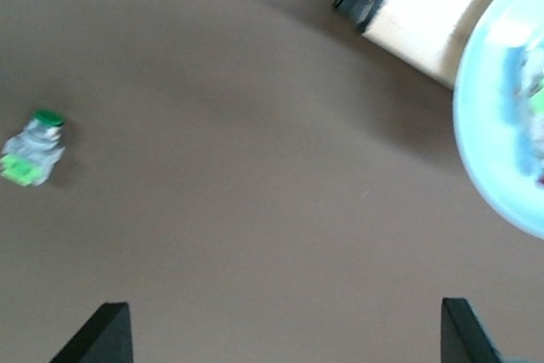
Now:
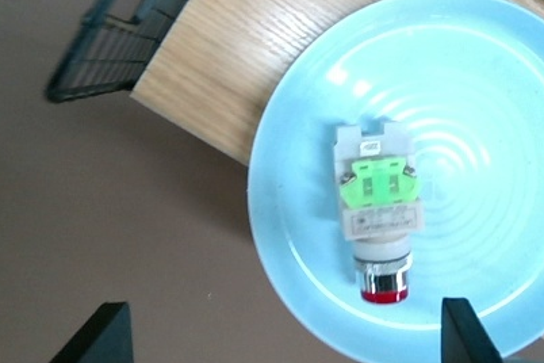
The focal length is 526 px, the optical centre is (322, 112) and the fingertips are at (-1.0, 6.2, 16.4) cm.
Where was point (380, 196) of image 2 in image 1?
out of view
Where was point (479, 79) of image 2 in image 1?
out of view
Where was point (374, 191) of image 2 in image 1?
out of view
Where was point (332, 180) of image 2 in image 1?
[515, 93]
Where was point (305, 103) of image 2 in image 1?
[497, 32]
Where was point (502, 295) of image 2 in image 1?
out of view
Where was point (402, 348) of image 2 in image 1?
out of view
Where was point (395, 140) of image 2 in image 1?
out of view
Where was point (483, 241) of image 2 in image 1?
out of view
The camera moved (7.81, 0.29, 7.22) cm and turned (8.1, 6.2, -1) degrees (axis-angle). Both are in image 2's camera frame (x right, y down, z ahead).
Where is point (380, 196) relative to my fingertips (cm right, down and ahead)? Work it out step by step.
Same point in image 1: out of view, so can't triangulate
Depth by eye: about 23.5 cm
Right of the camera = (x - centre x) * depth / focal length = (380 - 322) * 23.5 / 526 = 2.6 cm
Down from the camera = (y - centre y) * depth / focal length = (196 - 112) * 23.5 / 526 = 3.8 cm
Offset = (right, down, depth) - fingertips = (2.6, 3.8, 23.5) - (-1.0, 6.2, 16.4) = (3.6, -2.4, 7.1) cm
Would the fingertips close on that exact spot? no
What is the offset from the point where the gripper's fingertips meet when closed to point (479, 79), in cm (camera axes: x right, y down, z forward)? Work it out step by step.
Same point in image 1: out of view, so can't triangulate
Depth by eye: about 26.4 cm
Right of the camera = (x - centre x) * depth / focal length = (479 - 322) * 26.4 / 526 = 7.9 cm
Down from the camera = (y - centre y) * depth / focal length = (79 - 112) * 26.4 / 526 = -1.7 cm
Offset = (right, down, depth) - fingertips = (7.9, -1.7, 26.4) - (-1.0, 6.2, 16.4) = (8.9, -7.9, 10.0) cm
Would the fingertips close on that exact spot? no
